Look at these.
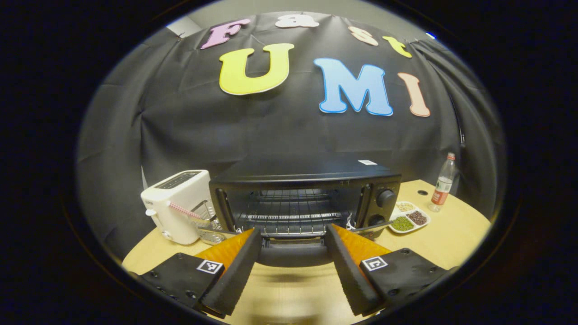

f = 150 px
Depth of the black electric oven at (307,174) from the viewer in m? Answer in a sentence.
The distance between the camera and the black electric oven at (307,174) comes out to 0.245 m.
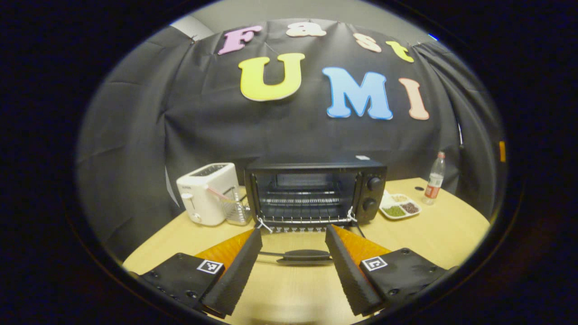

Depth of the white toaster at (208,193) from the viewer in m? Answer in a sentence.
The depth of the white toaster at (208,193) is 0.363 m.
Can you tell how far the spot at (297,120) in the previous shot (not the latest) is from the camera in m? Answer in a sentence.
Along the camera's viewing axis, the spot at (297,120) in the previous shot (not the latest) is 0.522 m out.
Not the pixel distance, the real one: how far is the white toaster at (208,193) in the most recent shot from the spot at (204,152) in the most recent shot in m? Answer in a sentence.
The white toaster at (208,193) in the most recent shot and the spot at (204,152) in the most recent shot sit about 0.424 m from each other.
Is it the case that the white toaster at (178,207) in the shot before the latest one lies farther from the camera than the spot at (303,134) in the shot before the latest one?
nope
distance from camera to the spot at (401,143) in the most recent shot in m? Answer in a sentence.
The distance between the lens and the spot at (401,143) in the most recent shot is 0.603 m.
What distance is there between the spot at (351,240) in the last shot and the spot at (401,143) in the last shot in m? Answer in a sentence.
The spot at (401,143) in the last shot lies at a distance from the spot at (351,240) in the last shot of about 0.775 m.
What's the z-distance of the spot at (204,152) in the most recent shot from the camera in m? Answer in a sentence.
The depth of the spot at (204,152) in the most recent shot is 0.679 m.
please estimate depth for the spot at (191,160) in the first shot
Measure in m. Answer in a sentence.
The spot at (191,160) in the first shot sits 0.549 m from the camera.
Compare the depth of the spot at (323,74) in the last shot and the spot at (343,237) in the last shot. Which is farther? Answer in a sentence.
Between the spot at (323,74) in the last shot and the spot at (343,237) in the last shot, the more distant from the lens is the spot at (323,74) in the last shot.
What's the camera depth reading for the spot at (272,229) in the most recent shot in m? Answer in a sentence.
From where the picture was taken, the spot at (272,229) in the most recent shot is about 0.385 m away.
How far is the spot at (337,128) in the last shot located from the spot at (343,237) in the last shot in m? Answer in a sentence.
Taking depth into account, the spot at (337,128) in the last shot and the spot at (343,237) in the last shot are 0.598 m apart.
